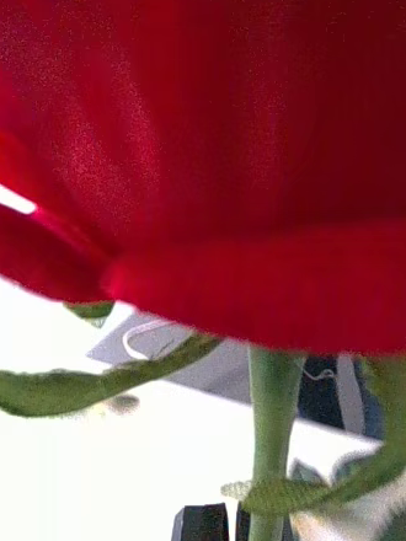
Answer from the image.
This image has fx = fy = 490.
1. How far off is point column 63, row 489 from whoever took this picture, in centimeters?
Approximately 49.8 centimeters.
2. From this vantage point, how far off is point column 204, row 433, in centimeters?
Approximately 52.4 centimeters.
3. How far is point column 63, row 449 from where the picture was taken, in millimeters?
Approximately 548 millimeters.
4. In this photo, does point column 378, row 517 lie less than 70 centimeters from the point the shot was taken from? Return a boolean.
True
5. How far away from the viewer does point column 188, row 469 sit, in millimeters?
Approximately 486 millimeters.
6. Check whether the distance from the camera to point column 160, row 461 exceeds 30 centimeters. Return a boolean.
True
